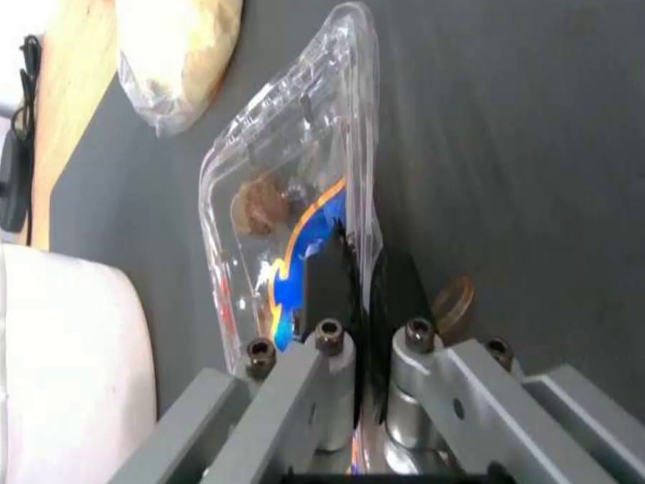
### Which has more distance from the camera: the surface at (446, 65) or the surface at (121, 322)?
The surface at (121, 322).

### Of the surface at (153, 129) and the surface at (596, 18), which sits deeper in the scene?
The surface at (153, 129).

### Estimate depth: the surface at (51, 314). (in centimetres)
~21.8 centimetres.

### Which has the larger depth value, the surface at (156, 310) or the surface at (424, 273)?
The surface at (156, 310).

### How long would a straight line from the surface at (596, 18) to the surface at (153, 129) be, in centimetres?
~28.9 centimetres.

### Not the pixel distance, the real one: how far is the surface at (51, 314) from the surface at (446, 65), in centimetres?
~25.1 centimetres.

